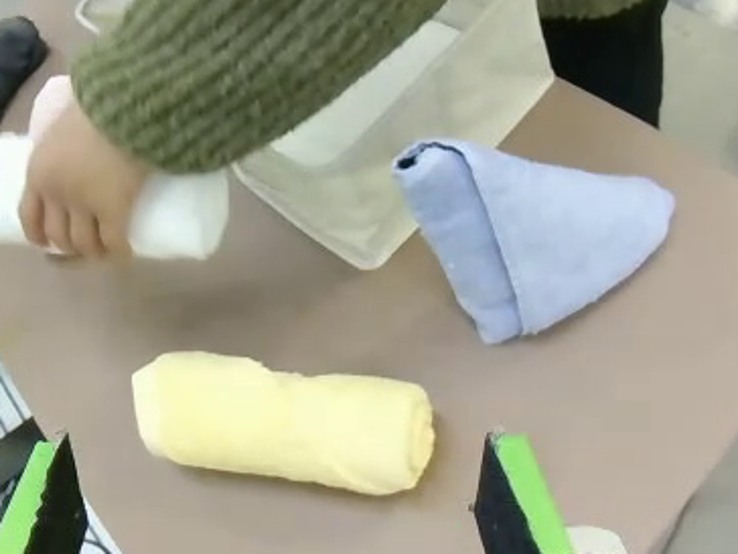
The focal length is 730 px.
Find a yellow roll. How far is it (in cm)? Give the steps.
Position in the image: (209, 410)
Opposite edges: (273, 476), (288, 373)
Size in the image = √((288 − 273)² + (476 − 373)²) = 104 px
True size ≈ 7.7 cm
Depth = focal length × true size ÷ size in the image = 730 × 7.7 ÷ 104 = 54.0 cm
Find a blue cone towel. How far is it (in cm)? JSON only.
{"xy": [530, 238], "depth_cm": 48.2}
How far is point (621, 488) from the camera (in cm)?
46.7
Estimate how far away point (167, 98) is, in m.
0.396
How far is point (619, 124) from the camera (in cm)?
61.3
